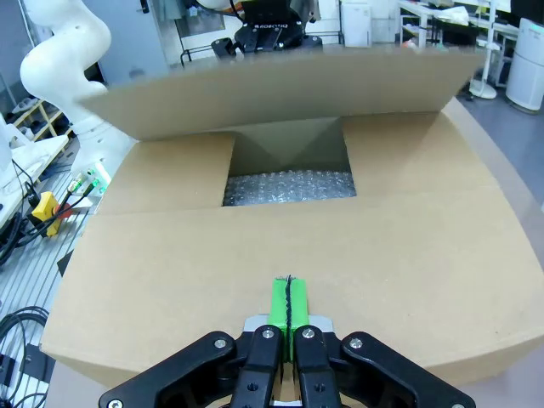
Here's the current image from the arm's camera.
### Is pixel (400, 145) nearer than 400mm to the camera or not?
Yes.

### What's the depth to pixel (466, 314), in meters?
Around 0.140m.

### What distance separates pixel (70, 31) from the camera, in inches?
Around 17.2in.

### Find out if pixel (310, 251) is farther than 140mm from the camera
Yes.

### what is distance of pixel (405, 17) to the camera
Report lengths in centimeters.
Around 249.8cm.

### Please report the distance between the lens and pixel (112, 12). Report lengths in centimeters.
Around 276.0cm.

